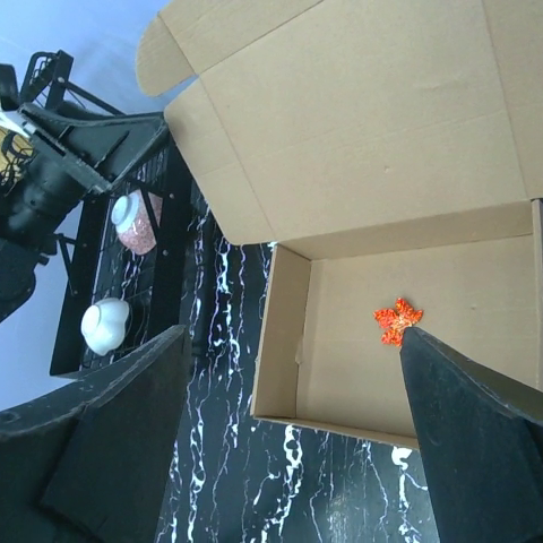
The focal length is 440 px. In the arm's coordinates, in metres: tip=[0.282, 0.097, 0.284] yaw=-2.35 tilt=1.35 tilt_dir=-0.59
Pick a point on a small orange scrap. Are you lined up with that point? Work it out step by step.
Small orange scrap: pixel (394, 321)
Going straight down, the gripper lands at: (529, 406)
Gap right in the image ≈ -0.100 m
Gap up in the image ≈ 0.087 m
Image right, in the arm's axes = (cos(yaw), sin(yaw)) = (cos(-2.35), sin(-2.35)) = (-0.703, -0.711)
Image up, in the arm's axes = (-sin(yaw), cos(yaw)) = (0.711, -0.703)
Move = gap right * image right + gap up * image up = -0.100 * (-0.703, -0.711) + 0.087 * (0.711, -0.703) = (0.132, 0.010) m
Target = tip + move = (0.282, 0.097) + (0.132, 0.010) = (0.414, 0.107) m
Distance to move = sqrt(0.132^2 + 0.010^2) = 0.132 m
Lined up (within 0.02 m)? 0.132 >= 0.02, so no
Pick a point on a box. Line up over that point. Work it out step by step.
Box: pixel (389, 140)
Going straight down, the gripper lands at: (529, 406)
Gap right in the image ≈ -0.030 m
Gap up in the image ≈ 0.194 m
Image right, in the arm's axes = (cos(yaw), sin(yaw)) = (cos(-2.35), sin(-2.35)) = (-0.703, -0.711)
Image up, in the arm's axes = (-sin(yaw), cos(yaw)) = (0.711, -0.703)
Move = gap right * image right + gap up * image up = -0.030 * (-0.703, -0.711) + 0.194 * (0.711, -0.703) = (0.159, -0.115) m
Target = tip + move = (0.282, 0.097) + (0.159, -0.115) = (0.441, -0.018) m
Distance to move = sqrt(0.159^2 + (-0.115)^2) = 0.196 m
Lined up before moving (within 0.02 m)? 0.196 >= 0.02, so no
